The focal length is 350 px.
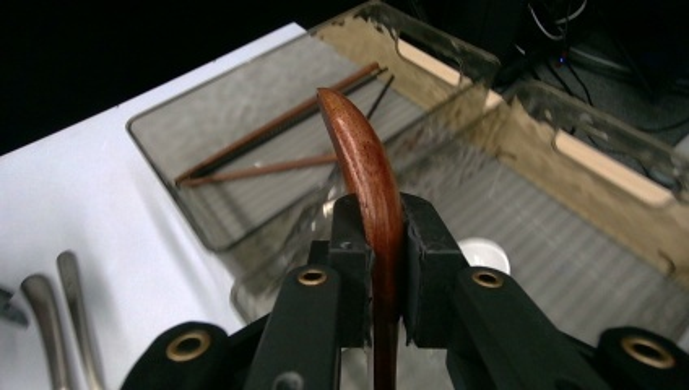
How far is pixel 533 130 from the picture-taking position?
281 millimetres

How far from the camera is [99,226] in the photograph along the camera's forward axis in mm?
308

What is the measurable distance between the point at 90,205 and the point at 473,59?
1.198ft

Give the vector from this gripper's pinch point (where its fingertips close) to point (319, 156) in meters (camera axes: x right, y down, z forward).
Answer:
(-0.031, -0.045, 0.214)

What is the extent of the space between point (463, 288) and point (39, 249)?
0.367 m

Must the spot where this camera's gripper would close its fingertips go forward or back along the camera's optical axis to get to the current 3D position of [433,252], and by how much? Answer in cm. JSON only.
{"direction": "back", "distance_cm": 4.2}

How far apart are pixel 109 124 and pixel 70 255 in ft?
0.543

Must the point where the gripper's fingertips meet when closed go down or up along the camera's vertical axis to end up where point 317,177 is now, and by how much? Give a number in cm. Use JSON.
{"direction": "up", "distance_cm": 2.5}

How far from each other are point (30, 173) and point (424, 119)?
390 mm

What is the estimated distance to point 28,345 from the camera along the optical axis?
9.90 inches

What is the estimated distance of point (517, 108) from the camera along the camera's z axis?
0.275m

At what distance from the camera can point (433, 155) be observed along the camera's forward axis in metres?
0.237

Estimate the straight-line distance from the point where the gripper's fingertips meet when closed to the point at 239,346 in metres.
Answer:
0.060

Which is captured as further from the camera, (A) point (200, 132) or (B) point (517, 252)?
(A) point (200, 132)

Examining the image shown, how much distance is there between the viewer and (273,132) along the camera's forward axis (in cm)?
35.5

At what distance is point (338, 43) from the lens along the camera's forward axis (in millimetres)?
357

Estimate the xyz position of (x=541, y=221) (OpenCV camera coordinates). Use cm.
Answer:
(15.5, 2.0, 27.4)

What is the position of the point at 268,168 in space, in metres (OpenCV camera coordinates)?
(-0.068, -0.026, 0.323)

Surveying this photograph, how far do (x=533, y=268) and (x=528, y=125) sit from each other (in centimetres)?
11.3

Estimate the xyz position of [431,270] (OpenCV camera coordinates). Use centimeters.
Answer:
(1.8, 1.5, 7.1)

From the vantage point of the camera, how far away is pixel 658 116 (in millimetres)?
1213

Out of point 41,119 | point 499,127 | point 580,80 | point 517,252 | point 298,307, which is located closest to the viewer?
point 298,307

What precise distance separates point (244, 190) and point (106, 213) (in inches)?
5.00

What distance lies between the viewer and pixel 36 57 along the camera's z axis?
1.301 feet

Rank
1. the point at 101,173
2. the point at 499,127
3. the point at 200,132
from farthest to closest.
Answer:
1. the point at 101,173
2. the point at 200,132
3. the point at 499,127

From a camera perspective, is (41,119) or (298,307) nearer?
(298,307)

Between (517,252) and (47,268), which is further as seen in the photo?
(47,268)
